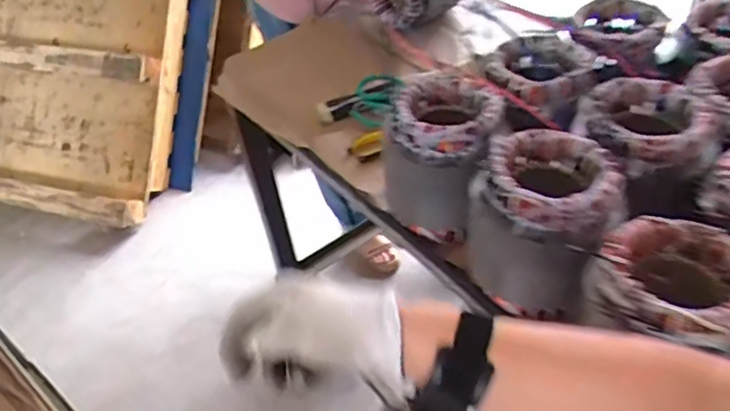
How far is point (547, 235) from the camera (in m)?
0.574
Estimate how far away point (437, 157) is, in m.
0.680
